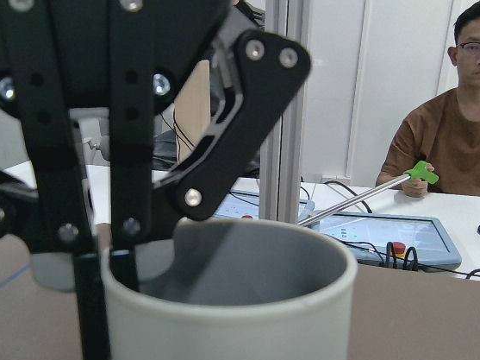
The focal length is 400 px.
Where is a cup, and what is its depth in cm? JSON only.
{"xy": [238, 330], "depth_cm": 9.3}
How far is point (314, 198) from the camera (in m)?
1.213
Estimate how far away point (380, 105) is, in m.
2.295
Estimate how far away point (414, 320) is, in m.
0.523
